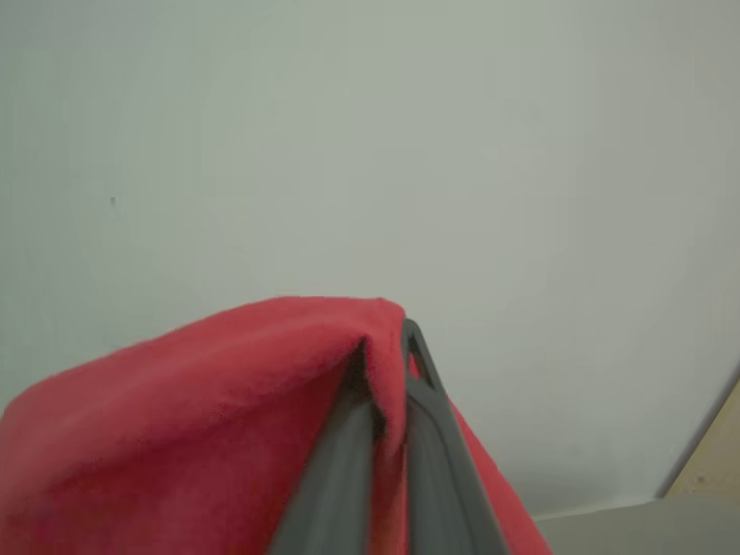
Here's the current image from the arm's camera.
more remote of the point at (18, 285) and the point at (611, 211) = point at (611, 211)
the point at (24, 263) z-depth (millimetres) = 378
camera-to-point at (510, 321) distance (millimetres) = 543
